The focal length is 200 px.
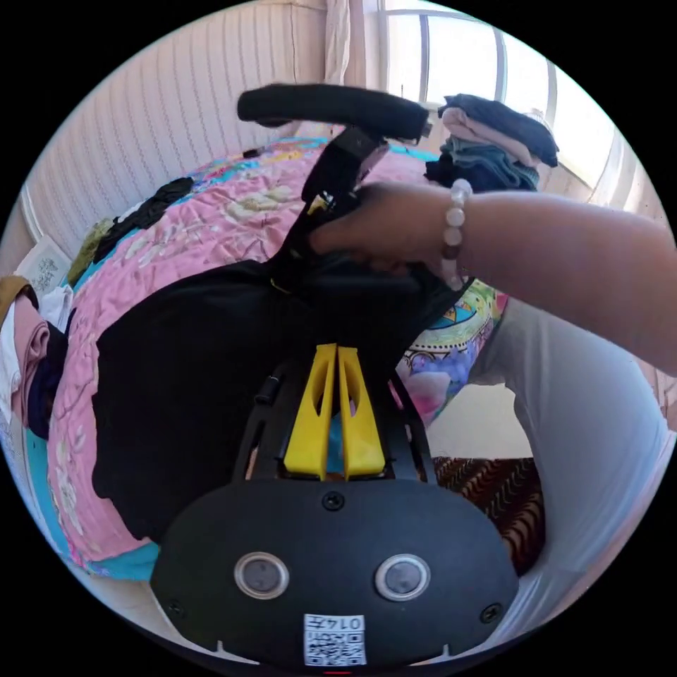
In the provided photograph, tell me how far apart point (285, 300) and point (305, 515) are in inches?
6.45

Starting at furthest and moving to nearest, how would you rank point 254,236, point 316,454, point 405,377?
point 254,236 > point 405,377 > point 316,454

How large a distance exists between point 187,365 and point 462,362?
9.86 inches

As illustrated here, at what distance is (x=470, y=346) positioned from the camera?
174mm

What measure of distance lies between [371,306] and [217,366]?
14.1 cm

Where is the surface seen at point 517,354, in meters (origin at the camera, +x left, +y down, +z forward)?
(-0.246, 0.013, 0.215)

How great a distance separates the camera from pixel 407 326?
0.542 ft

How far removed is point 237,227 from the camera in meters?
0.273

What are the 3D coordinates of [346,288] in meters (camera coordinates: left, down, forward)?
(-0.004, -0.052, 0.177)

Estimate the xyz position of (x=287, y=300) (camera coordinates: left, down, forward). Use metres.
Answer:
(0.050, -0.040, 0.174)

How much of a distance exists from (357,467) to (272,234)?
0.945ft

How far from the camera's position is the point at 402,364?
0.164 metres

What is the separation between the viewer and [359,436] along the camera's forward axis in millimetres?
70

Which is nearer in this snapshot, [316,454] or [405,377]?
[316,454]

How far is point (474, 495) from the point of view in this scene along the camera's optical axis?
219 millimetres

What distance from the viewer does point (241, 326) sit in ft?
0.515

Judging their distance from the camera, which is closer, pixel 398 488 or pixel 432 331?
pixel 398 488

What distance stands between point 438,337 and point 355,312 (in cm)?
8.4

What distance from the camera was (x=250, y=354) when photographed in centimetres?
15.1

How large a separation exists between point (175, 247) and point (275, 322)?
0.318 metres

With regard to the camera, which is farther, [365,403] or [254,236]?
[254,236]

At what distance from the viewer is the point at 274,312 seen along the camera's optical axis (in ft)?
0.549

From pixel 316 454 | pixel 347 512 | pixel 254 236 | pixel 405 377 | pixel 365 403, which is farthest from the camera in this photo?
pixel 254 236
